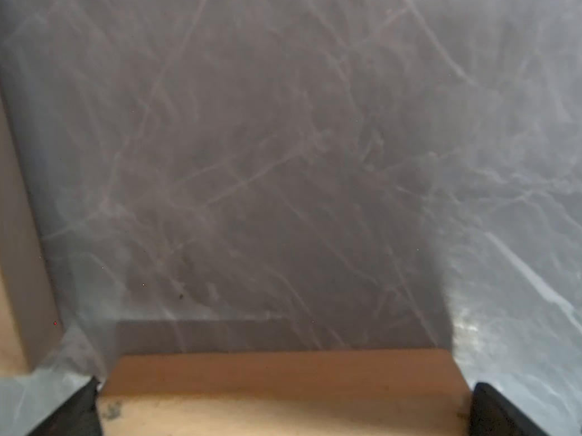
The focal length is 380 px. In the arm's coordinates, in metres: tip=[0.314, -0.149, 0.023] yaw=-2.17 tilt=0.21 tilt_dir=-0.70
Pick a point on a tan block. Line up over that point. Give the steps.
Tan block: pixel (260, 420)
Spot straight below the gripper: (287, 405)
Offset right in the image ≈ -0.007 m
Offset up in the image ≈ 0.001 m
Image right, in the arm's axes = (cos(yaw), sin(yaw)) = (cos(-2.17), sin(-2.17)) = (-0.564, -0.826)
Image up, in the arm's axes = (-sin(yaw), cos(yaw)) = (0.826, -0.564)
Move = offset right × image right + offset up × image up = -0.007 × (-0.564, -0.826) + 0.001 × (0.826, -0.564) = (0.005, 0.005) m
New position = tip + move = (0.314, -0.149) + (0.005, 0.005) = (0.319, -0.144) m
Distance to move = √(0.005² + 0.005²) = 0.007 m
Lined up to begin with (within 0.02 m)? 0.007 < 0.02, so yes
